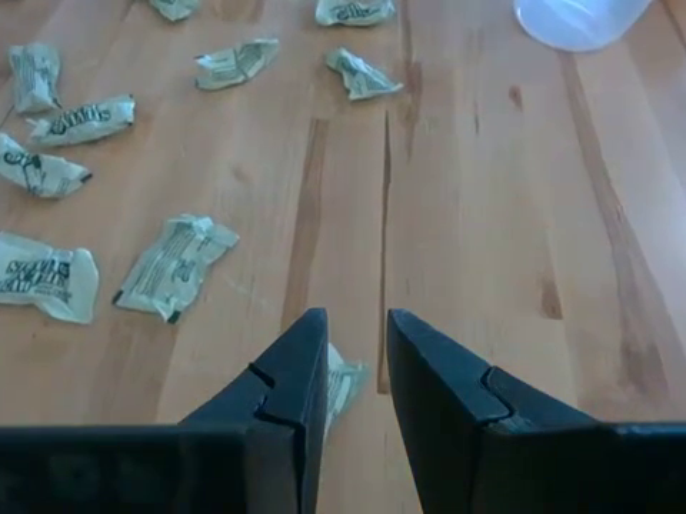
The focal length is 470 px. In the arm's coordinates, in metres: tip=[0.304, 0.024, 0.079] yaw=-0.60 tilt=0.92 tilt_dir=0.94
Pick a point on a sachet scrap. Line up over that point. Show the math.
Sachet scrap: at (343, 384)
Where the gripper would land: (340, 421)
Offset right in the image ≈ 0.002 m
Offset up in the image ≈ 0.015 m
Image right, in the arm's axes = (cos(yaw), sin(yaw)) = (cos(-0.60), sin(-0.60)) = (0.825, -0.565)
Image up, in the arm's axes = (-sin(yaw), cos(yaw)) = (0.565, 0.825)
Move = offset right × image right + offset up × image up = 0.002 × (0.825, -0.565) + 0.015 × (0.565, 0.825) = (0.010, 0.011) m
Target = tip + move = (0.304, 0.024) + (0.010, 0.011) = (0.314, 0.035) m
Distance to move = √(0.010² + 0.011²) = 0.015 m
Lined up already (within 0.02 m)? 0.015 < 0.02, so yes
